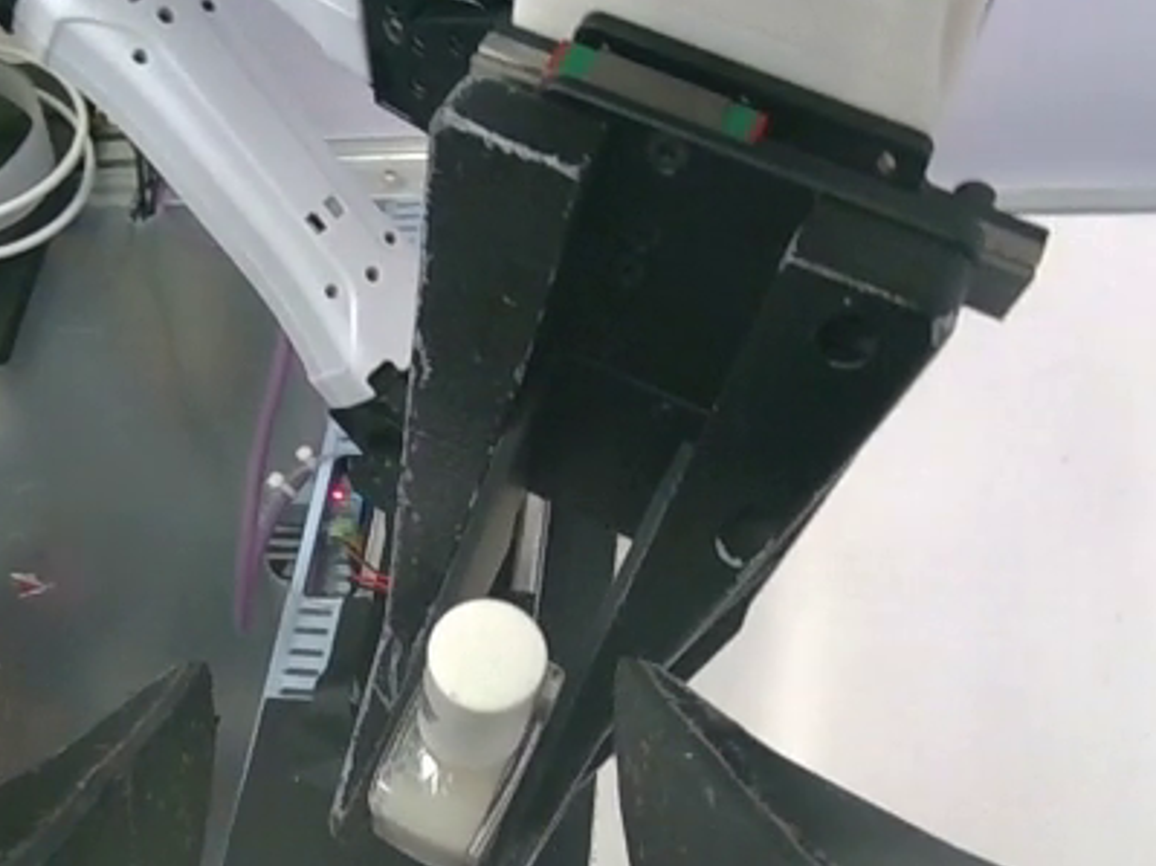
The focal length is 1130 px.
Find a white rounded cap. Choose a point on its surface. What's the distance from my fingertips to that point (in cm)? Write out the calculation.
Where the fingertips would meet: pixel (413, 695), depth ≈ 14.9 cm
White rounded cap: pixel (488, 650), depth ≈ 14.7 cm
Forward = object depth − fingertip depth = 14.7 − 14.9 = -0.2 cm
Right of the fingertips ≈ 1.0 cm
Down from the fingertips ≈ -0.6 cm
Total distance = √(forward² + right² + down²) = √((-0.2)² + 1.0² + (-0.6)²) = 1.2 cm
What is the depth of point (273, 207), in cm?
43.1
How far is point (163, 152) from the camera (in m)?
0.426
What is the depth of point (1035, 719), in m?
0.494
